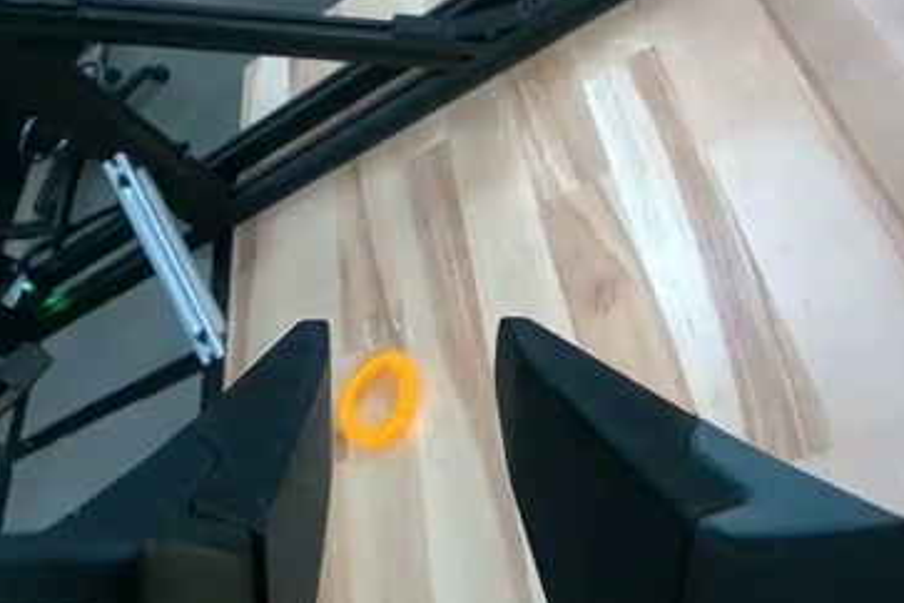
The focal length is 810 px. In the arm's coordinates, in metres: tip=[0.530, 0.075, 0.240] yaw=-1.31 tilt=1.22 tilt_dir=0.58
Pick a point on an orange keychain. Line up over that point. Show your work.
Orange keychain: at (392, 365)
Spot straight below the gripper: below the picture
Offset right in the picture ≈ -0.174 m
Offset up in the picture ≈ 0.179 m
Picture right, in the arm's axes = (cos(yaw), sin(yaw)) = (cos(-1.31), sin(-1.31)) = (0.258, -0.966)
Picture up, in the arm's axes = (-sin(yaw), cos(yaw)) = (0.966, 0.258)
Move = offset right × picture right + offset up × picture up = -0.174 × (0.258, -0.966) + 0.179 × (0.966, 0.258) = (0.128, 0.214) m
Target = tip + move = (0.530, 0.075) + (0.128, 0.214) = (0.658, 0.289) m
Length of the move = √(0.128² + 0.214²) = 0.249 m
Lined up before moving (within 0.02 m)? 0.249 ≥ 0.02, so no
